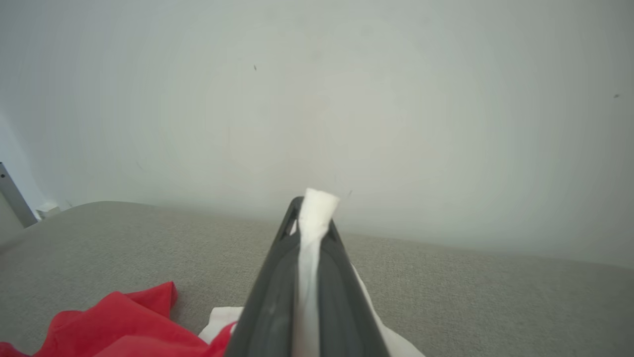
Question: Work out which of pixel <216, 227> and pixel <292, 92> is closer to the camera.
Answer: pixel <216, 227>

Question: Pixel <473, 330> is how far from the camera, in mm?
Answer: 204 millimetres

Question: How far does pixel <501, 134> sit from pixel <478, 117>, in mm?
Answer: 40 millimetres

Question: In this picture, how far from the camera is pixel <478, 117>, in mm?
Answer: 338 millimetres

Question: How far away from the viewer does pixel <337, 99> sit, in mm?
Answer: 384 millimetres

